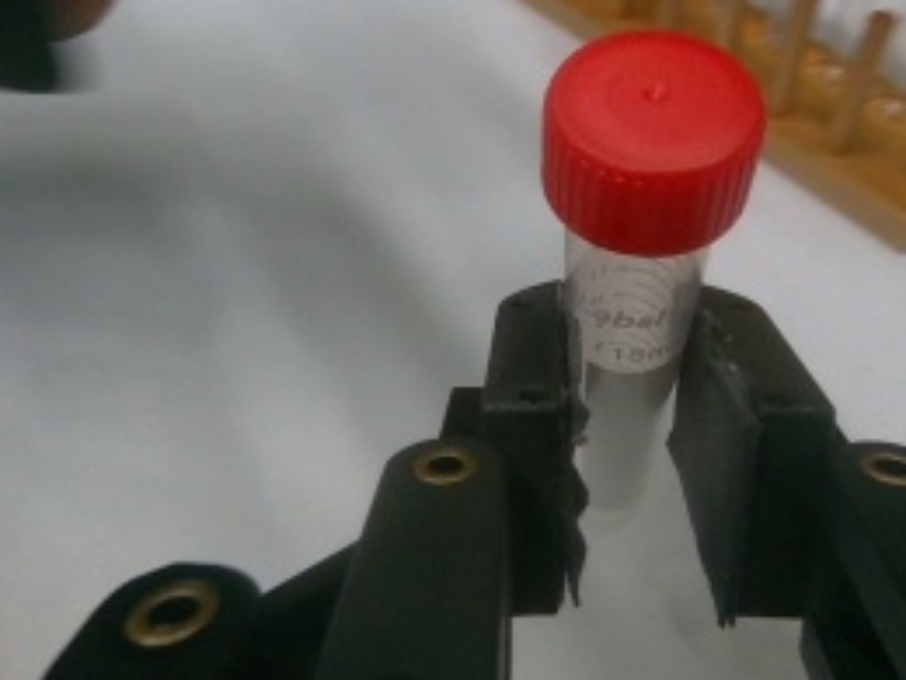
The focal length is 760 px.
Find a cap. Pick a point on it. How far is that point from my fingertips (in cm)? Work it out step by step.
Where the fingertips would meet: pixel (609, 353), depth ≈ 11.2 cm
Cap: pixel (656, 109), depth ≈ 6.1 cm
Forward = object depth - fingertip depth = 6.1 - 11.2 = -5.1 cm
Right of the fingertips ≈ 0.0 cm
Down from the fingertips ≈ -2.3 cm
Straight-line distance = √(forward² + right² + down²) = √((-5.1)² + 0.0² + (-2.3)²) = 5.6 cm
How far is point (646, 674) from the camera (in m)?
0.192
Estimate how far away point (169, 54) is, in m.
0.353
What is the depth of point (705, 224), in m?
0.063
